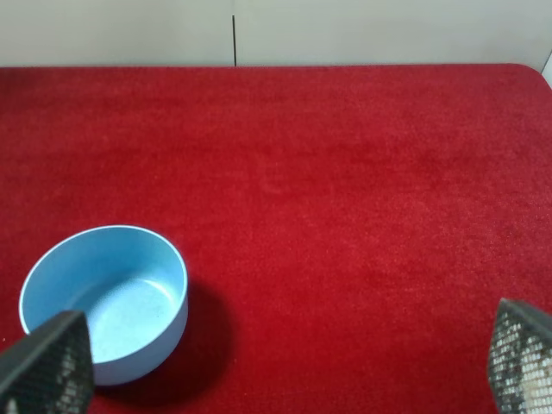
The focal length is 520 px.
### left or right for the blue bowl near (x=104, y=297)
left

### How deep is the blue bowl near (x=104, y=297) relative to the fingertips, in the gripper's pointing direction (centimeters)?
26.7 cm

